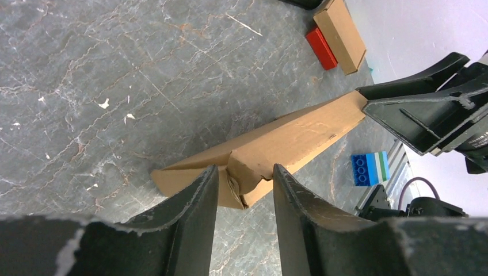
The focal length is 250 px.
Operator: If you pan a magnifier upward starting at the photo's bottom edge, which of the blue block at [370, 163] or the red block at [317, 42] does it pass over first?
Robot: the blue block
Operator: Should a centred tool travel away from or towards the right side of the frame to grab the blue block at [370, 163]?
Robot: towards
